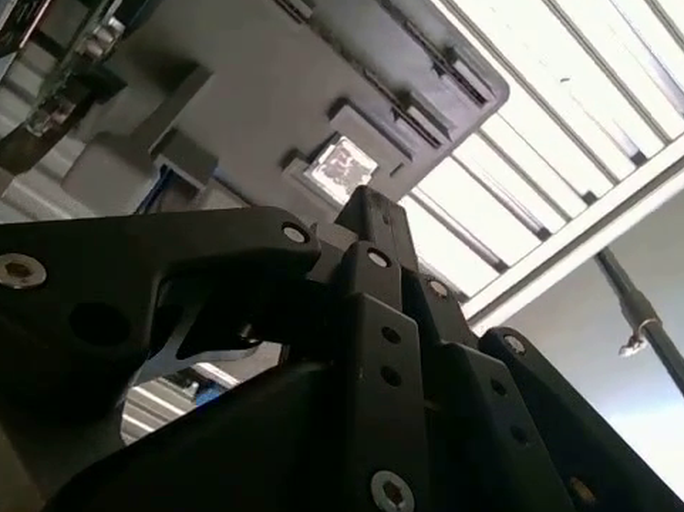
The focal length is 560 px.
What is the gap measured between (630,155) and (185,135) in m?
0.292

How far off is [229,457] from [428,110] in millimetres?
302

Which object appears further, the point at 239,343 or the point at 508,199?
the point at 508,199

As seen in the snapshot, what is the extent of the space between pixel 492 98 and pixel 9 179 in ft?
0.856

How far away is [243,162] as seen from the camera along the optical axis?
365mm

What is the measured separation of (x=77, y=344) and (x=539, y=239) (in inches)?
14.97

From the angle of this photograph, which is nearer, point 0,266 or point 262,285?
point 0,266

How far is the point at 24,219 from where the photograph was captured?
405 mm

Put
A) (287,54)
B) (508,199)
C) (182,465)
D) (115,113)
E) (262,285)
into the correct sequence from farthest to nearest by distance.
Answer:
(508,199), (115,113), (287,54), (262,285), (182,465)

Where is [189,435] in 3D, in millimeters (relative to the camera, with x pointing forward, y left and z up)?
(68, 18, -21)

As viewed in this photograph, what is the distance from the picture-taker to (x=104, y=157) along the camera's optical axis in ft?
0.717

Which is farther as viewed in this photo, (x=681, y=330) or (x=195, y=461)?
(x=681, y=330)

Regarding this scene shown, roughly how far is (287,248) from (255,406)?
0.118 ft

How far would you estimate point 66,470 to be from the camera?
6.5 cm

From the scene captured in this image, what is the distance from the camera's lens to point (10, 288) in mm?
69

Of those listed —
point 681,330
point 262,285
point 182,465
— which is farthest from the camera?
point 681,330

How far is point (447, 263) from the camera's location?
418 mm

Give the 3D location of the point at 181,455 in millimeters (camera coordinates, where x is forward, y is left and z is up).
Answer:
(65, 18, -23)

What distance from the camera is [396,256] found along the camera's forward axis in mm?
128

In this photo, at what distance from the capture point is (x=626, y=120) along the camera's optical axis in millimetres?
352

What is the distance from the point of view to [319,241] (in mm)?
114

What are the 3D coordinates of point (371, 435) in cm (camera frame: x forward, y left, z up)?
(6.9, -0.4, -2.2)

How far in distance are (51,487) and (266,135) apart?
309mm
